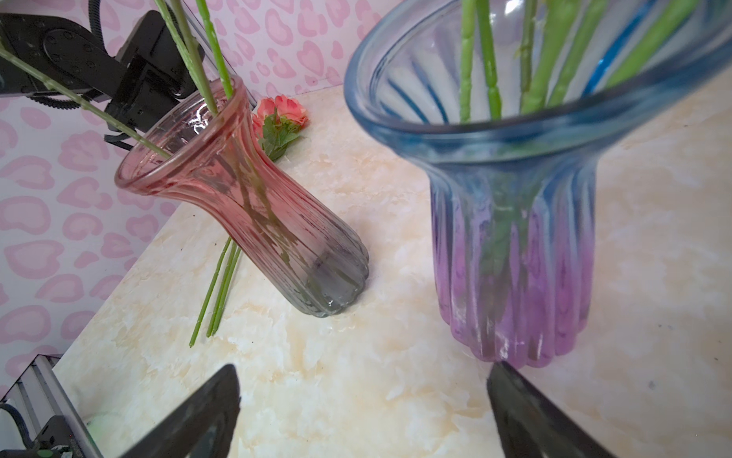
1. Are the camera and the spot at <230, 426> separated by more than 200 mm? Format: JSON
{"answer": false}
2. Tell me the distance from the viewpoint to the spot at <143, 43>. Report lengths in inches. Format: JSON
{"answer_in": 11.7}
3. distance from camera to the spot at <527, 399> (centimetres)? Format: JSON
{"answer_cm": 7.4}
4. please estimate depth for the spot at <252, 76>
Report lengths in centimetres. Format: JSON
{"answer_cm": 74.5}
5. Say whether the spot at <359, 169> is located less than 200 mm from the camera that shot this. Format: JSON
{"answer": false}
